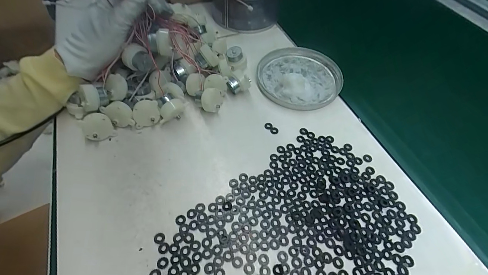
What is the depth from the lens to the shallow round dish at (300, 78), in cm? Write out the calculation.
Edges: (256, 78), (343, 78)
True size across the line of sight ≈ 13.7 cm
Size in the image = 343 − 256 = 87 px
Focal length ≈ 250 px
Depth = focal length × true size ÷ size in the image = 250 × 13.7 ÷ 87 = 39.4 cm
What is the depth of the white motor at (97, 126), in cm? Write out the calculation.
Edges: (90, 113), (102, 140)
True size across the line of sight ≈ 3.6 cm
Size in the image = √((102 − 90)² + (140 − 113)²) = 30 px
Depth = focal length × true size ÷ size in the image = 250 × 3.6 ÷ 30 = 30.0 cm
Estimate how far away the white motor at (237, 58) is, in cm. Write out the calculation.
Edges: (235, 45), (235, 70)
True size across the line of sight ≈ 3.9 cm
Size in the image = 70 − 45 = 25 px
Depth = focal length × true size ÷ size in the image = 250 × 3.9 ÷ 25 = 39.0 cm
